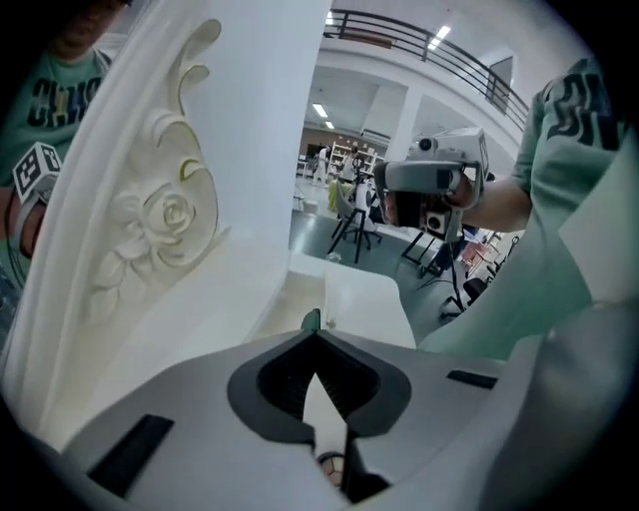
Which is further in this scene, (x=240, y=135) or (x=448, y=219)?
(x=240, y=135)

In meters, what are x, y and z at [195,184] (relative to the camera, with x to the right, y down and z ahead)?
(-0.161, -0.093, 0.152)

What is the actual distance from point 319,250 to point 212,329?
1.523m

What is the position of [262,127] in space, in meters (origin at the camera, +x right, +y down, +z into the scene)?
(-0.142, -0.320, 0.295)

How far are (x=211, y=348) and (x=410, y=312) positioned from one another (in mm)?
1488

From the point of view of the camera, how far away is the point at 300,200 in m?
2.568

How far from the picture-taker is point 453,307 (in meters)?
1.301

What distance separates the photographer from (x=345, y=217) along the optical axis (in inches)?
56.26

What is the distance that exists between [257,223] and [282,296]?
0.290 meters

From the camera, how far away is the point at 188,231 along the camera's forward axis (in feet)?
0.533

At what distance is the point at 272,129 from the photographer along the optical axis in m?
0.343

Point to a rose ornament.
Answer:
(165, 214)

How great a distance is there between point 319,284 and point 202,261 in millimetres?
209

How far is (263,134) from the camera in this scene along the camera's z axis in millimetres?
314

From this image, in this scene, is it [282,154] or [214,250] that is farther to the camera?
[282,154]

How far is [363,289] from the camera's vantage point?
35.4cm

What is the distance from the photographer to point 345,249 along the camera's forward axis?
1754mm
